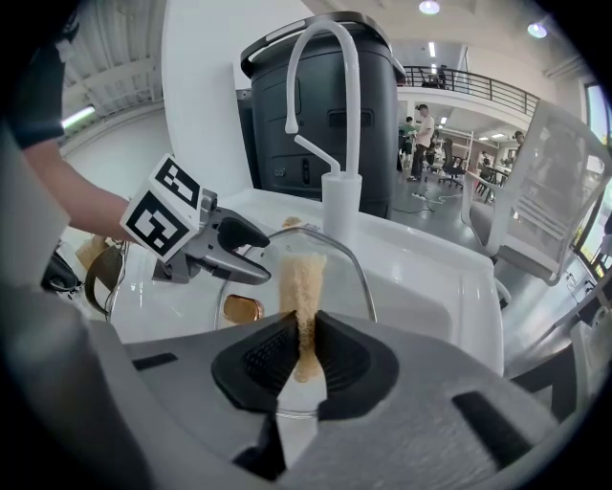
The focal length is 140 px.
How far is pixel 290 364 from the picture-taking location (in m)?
0.09

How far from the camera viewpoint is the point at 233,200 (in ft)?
1.56

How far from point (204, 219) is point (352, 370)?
19.7 cm

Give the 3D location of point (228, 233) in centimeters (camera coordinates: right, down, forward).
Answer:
(-13.5, -0.9, 22.1)

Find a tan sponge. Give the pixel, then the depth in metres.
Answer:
(300, 278), 0.101 metres

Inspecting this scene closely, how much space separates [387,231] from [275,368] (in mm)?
244

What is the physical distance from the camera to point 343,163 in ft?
1.34

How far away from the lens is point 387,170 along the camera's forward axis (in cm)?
39.7

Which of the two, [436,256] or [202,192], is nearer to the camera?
[202,192]

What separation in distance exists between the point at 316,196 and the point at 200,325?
0.49 m

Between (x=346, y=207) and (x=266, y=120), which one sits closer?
(x=346, y=207)

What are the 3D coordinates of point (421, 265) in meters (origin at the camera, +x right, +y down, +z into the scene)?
(0.172, 0.040, 0.187)

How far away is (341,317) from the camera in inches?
3.62

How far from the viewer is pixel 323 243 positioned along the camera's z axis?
0.791 ft

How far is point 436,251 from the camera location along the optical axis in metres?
0.19

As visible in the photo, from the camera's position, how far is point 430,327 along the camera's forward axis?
13.4 centimetres

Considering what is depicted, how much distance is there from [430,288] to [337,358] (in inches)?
6.66

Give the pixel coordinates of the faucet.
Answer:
[329,104]

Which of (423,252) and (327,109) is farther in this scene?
(327,109)
